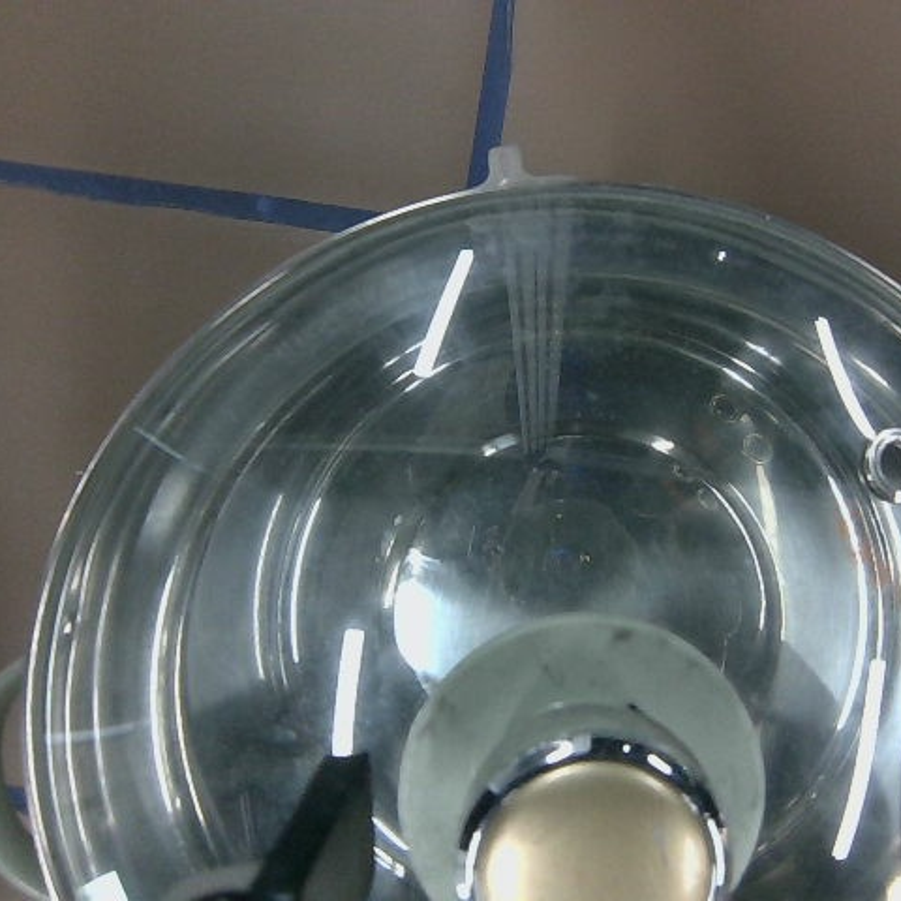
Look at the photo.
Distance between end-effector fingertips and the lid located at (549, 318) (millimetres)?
103

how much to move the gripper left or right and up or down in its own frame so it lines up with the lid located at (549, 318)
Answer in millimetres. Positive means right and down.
-16, -83

